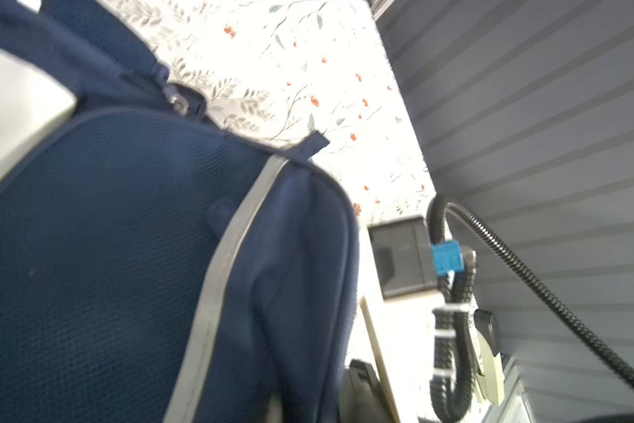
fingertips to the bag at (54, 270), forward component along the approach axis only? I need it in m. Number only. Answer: 0.038
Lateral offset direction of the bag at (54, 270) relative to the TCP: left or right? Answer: left
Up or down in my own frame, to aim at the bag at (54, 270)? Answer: up
